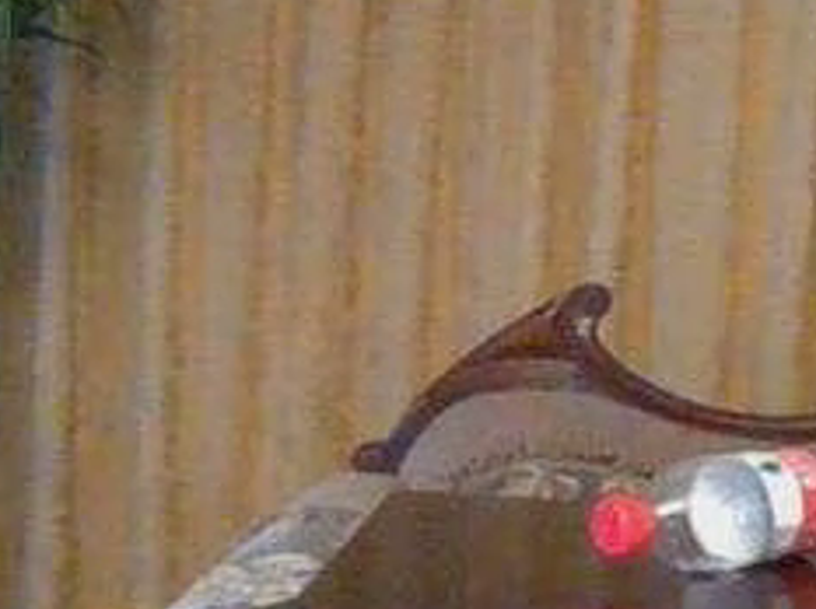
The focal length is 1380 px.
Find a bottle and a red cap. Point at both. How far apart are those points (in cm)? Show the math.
Bottle: pixel (740, 509), depth ≈ 75.8 cm
Red cap: pixel (621, 519), depth ≈ 70.3 cm
Gap in the image plane ≈ 6.8 cm
Depth gap = 75.8 − 70.3 = 5.5 cm
Straight-line distance = √(gap in the image plane² + depth gap²) = √(6.8² + 5.5²) = 8.7 cm
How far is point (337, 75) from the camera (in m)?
2.616
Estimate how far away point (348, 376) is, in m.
2.657
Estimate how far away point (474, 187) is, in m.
2.608
